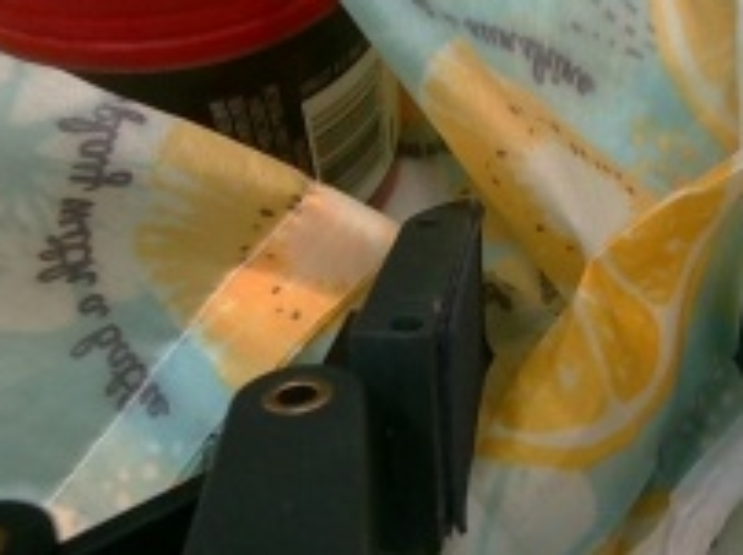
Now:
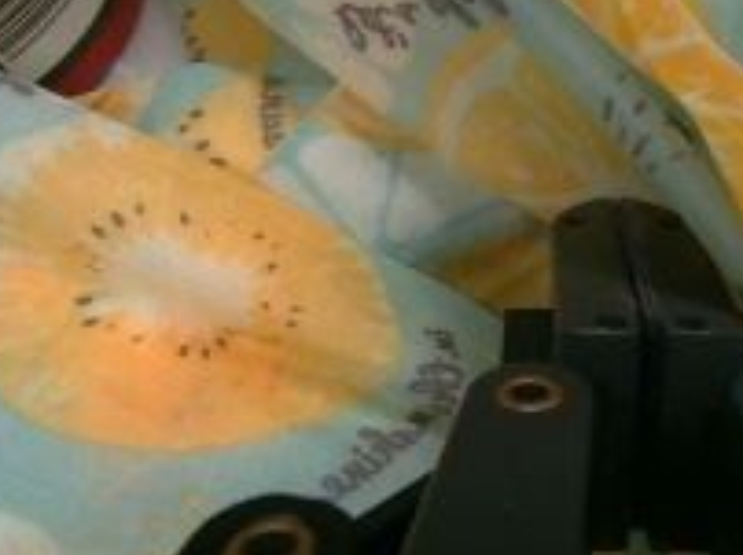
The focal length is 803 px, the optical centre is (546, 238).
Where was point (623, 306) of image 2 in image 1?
on the gripper
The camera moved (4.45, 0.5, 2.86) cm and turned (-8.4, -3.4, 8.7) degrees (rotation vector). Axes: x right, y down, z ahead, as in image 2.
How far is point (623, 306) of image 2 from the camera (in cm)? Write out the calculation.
In image 1: it moves with the camera, so can't triangulate
Depth ≈ 7.8 cm
